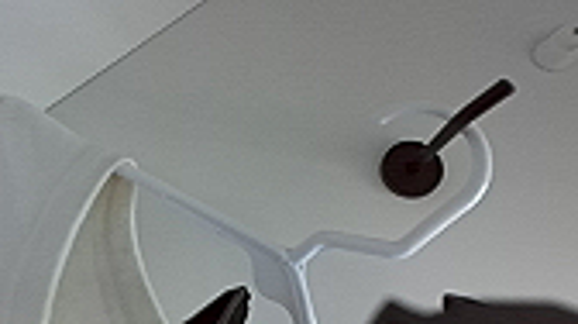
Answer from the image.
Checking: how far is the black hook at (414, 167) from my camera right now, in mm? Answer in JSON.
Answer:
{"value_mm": 237}
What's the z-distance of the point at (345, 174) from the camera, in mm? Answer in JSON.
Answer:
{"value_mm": 245}
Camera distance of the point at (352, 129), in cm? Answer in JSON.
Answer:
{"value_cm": 25.3}
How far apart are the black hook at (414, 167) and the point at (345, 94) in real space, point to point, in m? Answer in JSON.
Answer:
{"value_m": 0.082}
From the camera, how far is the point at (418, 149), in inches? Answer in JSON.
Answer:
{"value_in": 9.5}
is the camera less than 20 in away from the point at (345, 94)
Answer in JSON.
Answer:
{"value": true}
